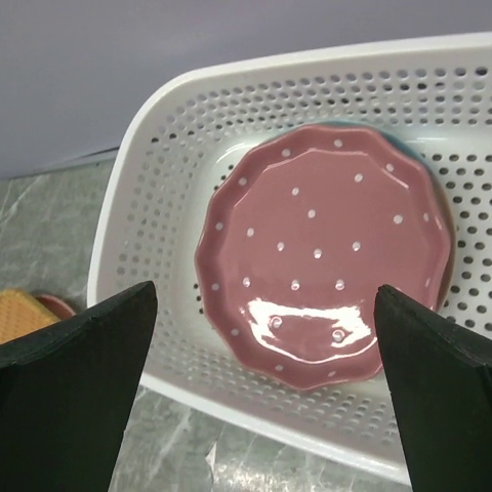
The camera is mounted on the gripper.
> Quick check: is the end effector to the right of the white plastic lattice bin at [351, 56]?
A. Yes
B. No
B
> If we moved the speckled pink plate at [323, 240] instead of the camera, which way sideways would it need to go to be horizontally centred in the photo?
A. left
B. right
A
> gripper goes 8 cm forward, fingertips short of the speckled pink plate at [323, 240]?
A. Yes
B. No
A
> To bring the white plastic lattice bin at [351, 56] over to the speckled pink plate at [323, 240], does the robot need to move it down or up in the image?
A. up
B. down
B
